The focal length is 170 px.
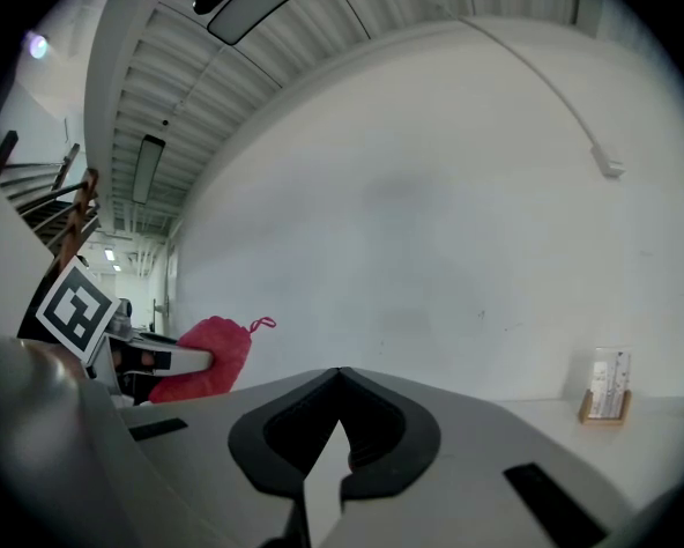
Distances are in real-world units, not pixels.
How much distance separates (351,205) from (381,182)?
0.104 m

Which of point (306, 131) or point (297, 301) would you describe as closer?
point (297, 301)

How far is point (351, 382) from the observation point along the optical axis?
0.283 ft

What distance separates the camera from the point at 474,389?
0.282 meters

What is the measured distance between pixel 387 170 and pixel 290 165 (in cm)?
41.7

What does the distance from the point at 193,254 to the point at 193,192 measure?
85.8 centimetres

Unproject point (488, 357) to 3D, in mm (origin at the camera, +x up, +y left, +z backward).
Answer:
(-175, -309, -281)

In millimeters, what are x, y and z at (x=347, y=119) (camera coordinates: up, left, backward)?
(562, -16, -521)

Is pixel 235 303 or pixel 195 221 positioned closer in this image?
pixel 235 303

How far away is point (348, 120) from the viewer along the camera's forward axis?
51.8cm

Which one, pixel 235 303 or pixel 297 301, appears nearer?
pixel 297 301

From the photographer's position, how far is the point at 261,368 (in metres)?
0.612

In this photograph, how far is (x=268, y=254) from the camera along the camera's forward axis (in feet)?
2.073

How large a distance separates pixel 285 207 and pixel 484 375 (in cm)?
76.7

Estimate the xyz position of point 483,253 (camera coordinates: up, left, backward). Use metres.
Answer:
(0.045, -0.300, -0.310)

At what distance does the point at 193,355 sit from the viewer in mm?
152

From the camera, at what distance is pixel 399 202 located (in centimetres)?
41.2

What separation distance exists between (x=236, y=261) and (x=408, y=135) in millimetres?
832

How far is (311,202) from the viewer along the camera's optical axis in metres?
0.554

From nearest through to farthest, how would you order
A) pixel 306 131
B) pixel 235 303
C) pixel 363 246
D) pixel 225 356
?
1. pixel 225 356
2. pixel 363 246
3. pixel 306 131
4. pixel 235 303

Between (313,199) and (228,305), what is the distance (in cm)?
64.4

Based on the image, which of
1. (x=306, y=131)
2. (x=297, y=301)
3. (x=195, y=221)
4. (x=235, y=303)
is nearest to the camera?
(x=297, y=301)

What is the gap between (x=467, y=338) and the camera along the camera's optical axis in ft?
1.020
